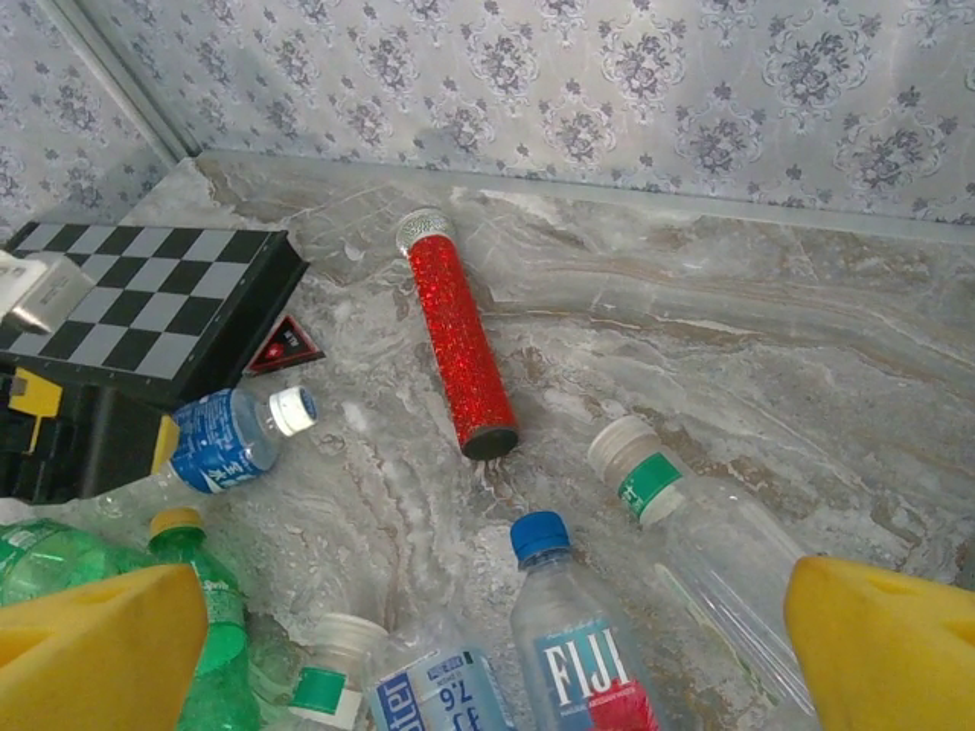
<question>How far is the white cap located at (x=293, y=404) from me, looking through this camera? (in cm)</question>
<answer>40.1 cm.</answer>
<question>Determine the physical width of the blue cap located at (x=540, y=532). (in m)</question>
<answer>0.020 m.</answer>
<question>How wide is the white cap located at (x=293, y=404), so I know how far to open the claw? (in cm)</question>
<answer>2.9 cm.</answer>
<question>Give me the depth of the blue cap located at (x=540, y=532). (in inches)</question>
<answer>12.4 in.</answer>
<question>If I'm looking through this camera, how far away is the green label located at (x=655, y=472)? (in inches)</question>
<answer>12.2 in.</answer>
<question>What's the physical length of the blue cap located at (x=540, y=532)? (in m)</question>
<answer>0.029 m.</answer>
